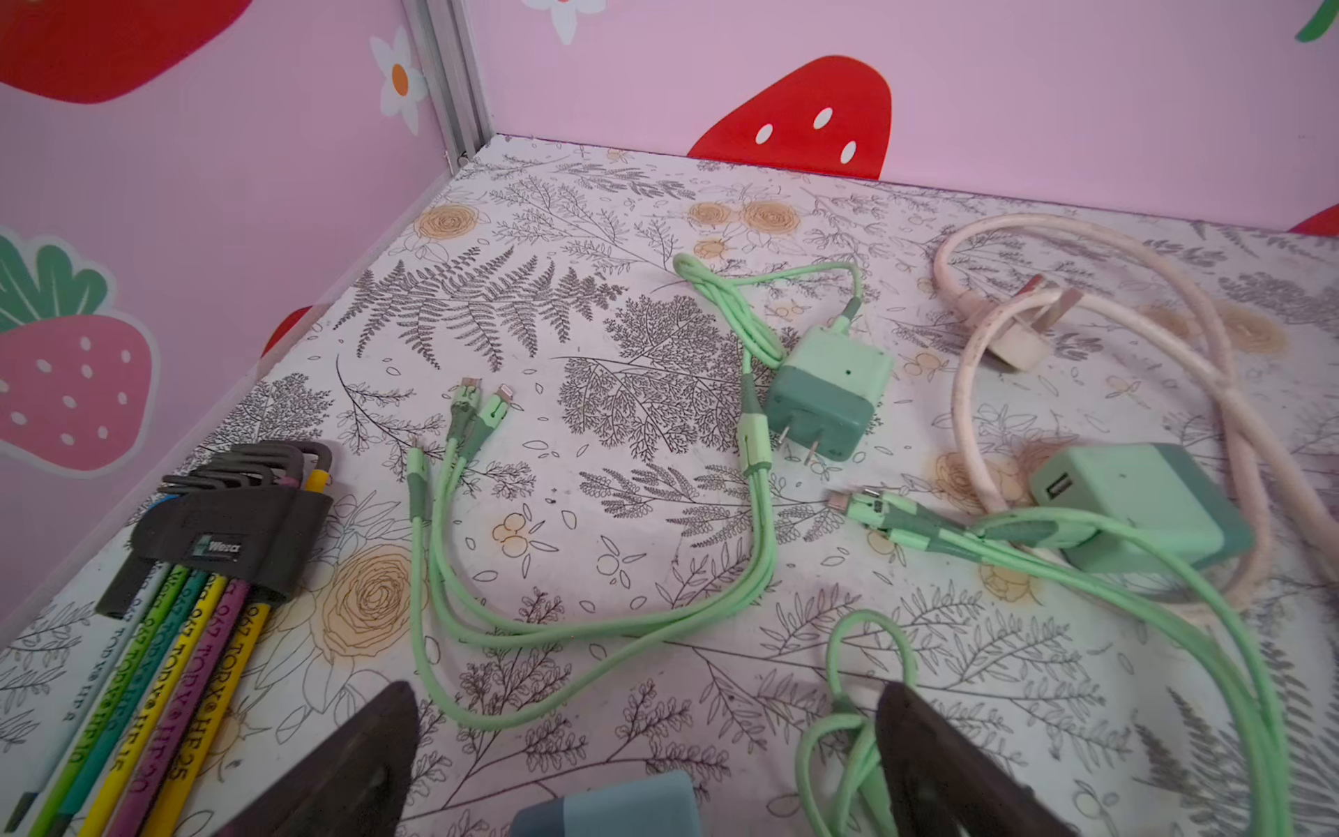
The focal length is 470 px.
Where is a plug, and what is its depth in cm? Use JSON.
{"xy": [830, 381], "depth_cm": 19.3}
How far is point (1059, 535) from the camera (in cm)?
16.1
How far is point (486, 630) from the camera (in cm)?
16.2
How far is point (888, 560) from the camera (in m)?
0.176
